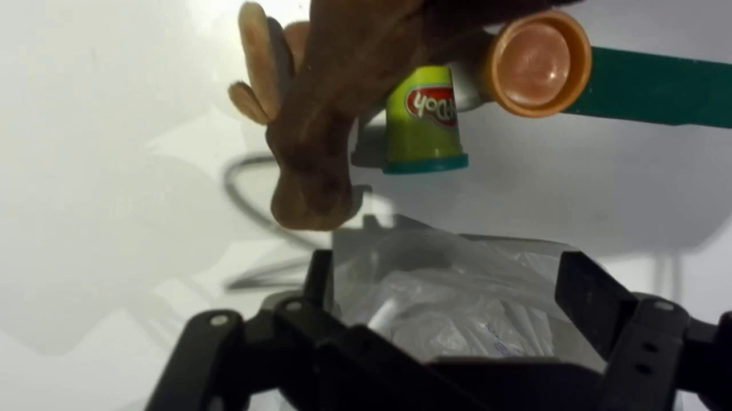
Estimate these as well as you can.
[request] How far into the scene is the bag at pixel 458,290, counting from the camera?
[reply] About 29.1 cm.
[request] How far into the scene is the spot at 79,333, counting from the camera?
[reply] About 30.3 cm.
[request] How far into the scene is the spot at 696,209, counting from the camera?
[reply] About 29.2 cm.
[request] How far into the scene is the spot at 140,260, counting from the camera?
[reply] About 28.8 cm.
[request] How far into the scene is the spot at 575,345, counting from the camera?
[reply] About 30.2 cm.
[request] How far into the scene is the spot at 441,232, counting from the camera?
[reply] About 28.9 cm.
